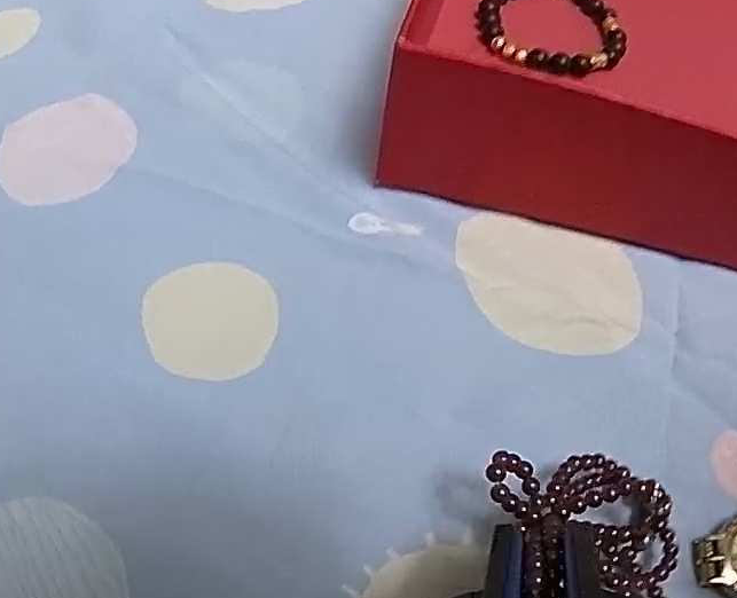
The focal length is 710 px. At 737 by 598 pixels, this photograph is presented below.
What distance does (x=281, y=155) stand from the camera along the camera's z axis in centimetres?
20.3

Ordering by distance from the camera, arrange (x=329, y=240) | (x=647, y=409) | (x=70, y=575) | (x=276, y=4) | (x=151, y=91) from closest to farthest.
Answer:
(x=70, y=575) < (x=647, y=409) < (x=329, y=240) < (x=151, y=91) < (x=276, y=4)

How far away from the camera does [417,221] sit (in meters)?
0.192

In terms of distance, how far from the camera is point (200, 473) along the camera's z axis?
0.149m

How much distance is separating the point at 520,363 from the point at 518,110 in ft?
0.204

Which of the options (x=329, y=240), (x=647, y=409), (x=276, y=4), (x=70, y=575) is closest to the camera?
(x=70, y=575)

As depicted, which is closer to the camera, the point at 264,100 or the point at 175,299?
the point at 175,299

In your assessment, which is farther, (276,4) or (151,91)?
(276,4)

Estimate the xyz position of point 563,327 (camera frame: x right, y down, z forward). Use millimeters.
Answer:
(50, 7, 176)

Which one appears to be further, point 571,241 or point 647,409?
point 571,241

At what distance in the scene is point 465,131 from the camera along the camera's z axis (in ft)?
0.570

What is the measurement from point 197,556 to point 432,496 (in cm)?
5.3

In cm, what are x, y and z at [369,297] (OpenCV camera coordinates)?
(0.0, 0.0, 17.7)

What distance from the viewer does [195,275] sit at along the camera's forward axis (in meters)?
0.177

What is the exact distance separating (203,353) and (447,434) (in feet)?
0.199

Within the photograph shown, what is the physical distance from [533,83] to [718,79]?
143mm

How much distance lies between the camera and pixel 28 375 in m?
0.158

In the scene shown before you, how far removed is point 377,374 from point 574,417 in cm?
4.8

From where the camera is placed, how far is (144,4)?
24.6 cm

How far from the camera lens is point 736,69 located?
258 millimetres

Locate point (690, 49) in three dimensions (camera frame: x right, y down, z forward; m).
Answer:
(0.129, -0.108, 0.261)

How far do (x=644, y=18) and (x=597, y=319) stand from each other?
0.165 m

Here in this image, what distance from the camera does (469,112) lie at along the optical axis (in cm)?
16.9
